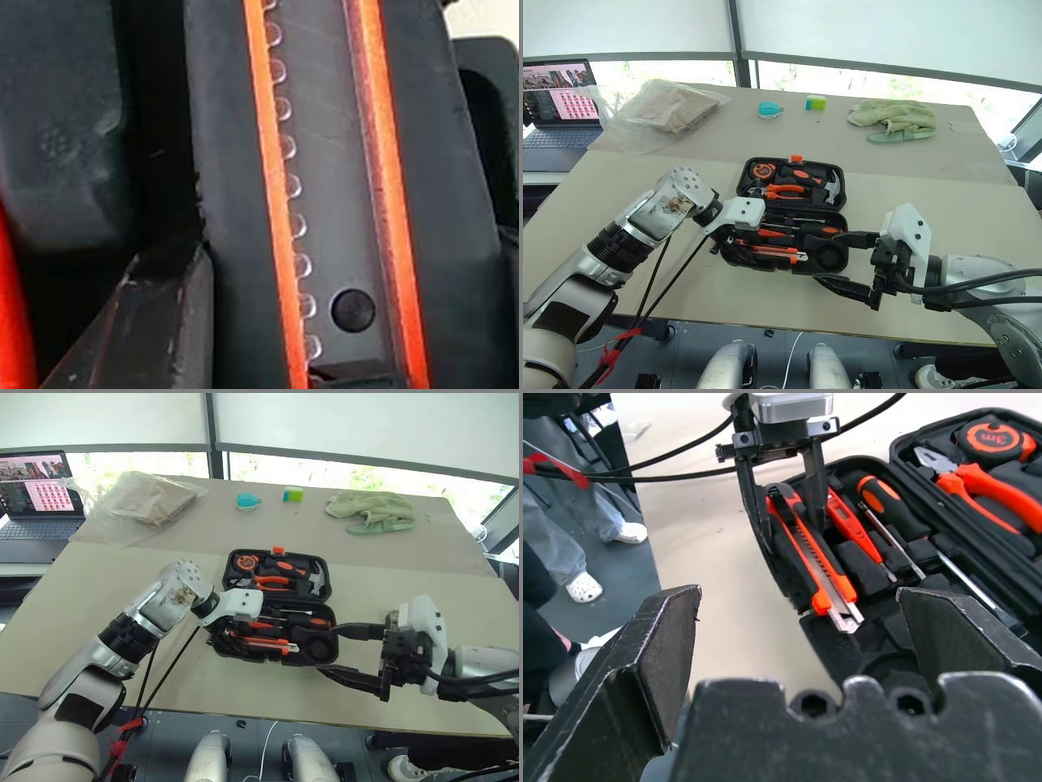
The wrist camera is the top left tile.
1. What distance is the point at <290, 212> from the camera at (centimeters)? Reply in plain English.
About 10.1 cm.
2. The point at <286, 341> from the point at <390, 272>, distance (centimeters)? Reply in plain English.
1.5 cm or so.
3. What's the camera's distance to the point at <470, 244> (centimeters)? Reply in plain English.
It's about 9.5 cm away.
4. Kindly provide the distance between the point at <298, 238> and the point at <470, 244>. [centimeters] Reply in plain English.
~2.1 cm
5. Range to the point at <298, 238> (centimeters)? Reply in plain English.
I'd say 10.0 cm.
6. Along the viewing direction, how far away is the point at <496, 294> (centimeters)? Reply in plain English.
I'd say 9.4 cm.
